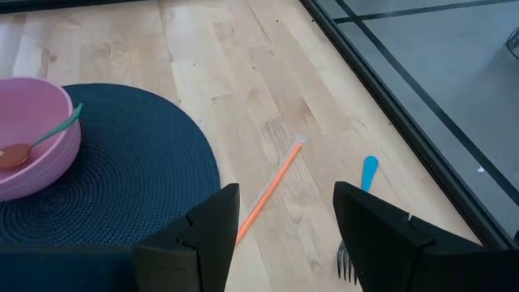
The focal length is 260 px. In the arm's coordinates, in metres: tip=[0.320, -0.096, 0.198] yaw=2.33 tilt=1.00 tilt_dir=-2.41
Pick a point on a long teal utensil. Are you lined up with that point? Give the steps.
Long teal utensil: at (75, 116)
Going straight down, the gripper lands at: (262, 280)
Offset right in the picture ≈ -0.207 m
Offset up in the picture ≈ 0.144 m
Picture right, in the arm's axes = (cos(yaw), sin(yaw)) = (cos(2.33), sin(2.33)) = (-0.688, 0.725)
Picture up, in the arm's axes = (-sin(yaw), cos(yaw)) = (-0.725, -0.688)
Move = offset right × picture right + offset up × picture up = -0.207 × (-0.688, 0.725) + 0.144 × (-0.725, -0.688) = (0.038, -0.249) m
Target = tip + move = (0.320, -0.096) + (0.038, -0.249) = (0.358, -0.345) m
Distance to move = √(0.038² + (-0.249)²) = 0.252 m
Lined up (within 0.02 m)? 0.252 ≥ 0.02, so no
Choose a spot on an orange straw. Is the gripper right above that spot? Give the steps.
Orange straw: at (300, 140)
Going straight down, the gripper lands at: (262, 280)
Offset right in the picture ≈ 0.054 m
Offset up in the picture ≈ 0.179 m
Picture right, in the arm's axes = (cos(yaw), sin(yaw)) = (cos(2.33), sin(2.33)) = (-0.688, 0.725)
Picture up, in the arm's axes = (-sin(yaw), cos(yaw)) = (-0.725, -0.688)
Move = offset right × picture right + offset up × picture up = 0.054 × (-0.688, 0.725) + 0.179 × (-0.725, -0.688) = (-0.167, -0.084) m
Target = tip + move = (0.320, -0.096) + (-0.167, -0.084) = (0.153, -0.180) m
Distance to move = √((-0.167)² + (-0.084)²) = 0.187 m
Lined up (within 0.02 m)? 0.187 ≥ 0.02, so no
